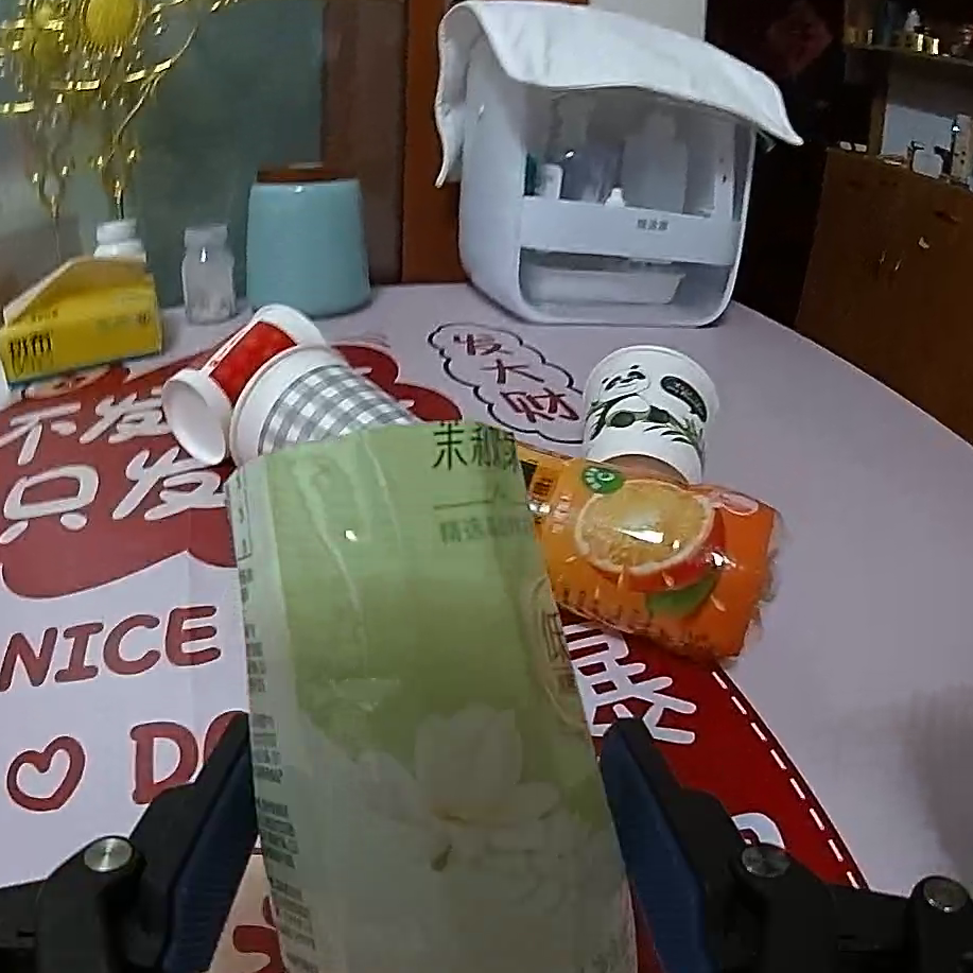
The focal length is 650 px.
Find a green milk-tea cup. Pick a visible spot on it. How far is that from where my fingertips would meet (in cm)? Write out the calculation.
Where the fingertips would meet: at (427, 736), depth ≈ 13.1 cm
Green milk-tea cup: at (421, 760), depth ≈ 8.0 cm
Ahead = object depth - fingertip depth = 8.0 - 13.1 = -5.1 cm
Right of the fingertips ≈ -0.1 cm
Down from the fingertips ≈ -1.0 cm
Total distance = √(ahead² + right² + down²) = √((-5.1)² + (-0.1)² + (-1.0)²) = 5.2 cm
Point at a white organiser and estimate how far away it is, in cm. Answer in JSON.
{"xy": [604, 196], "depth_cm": 48.9}
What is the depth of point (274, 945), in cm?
14.9
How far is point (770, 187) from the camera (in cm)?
185.4
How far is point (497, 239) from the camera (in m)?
0.512
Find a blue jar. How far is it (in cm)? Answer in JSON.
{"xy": [309, 244], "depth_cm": 50.2}
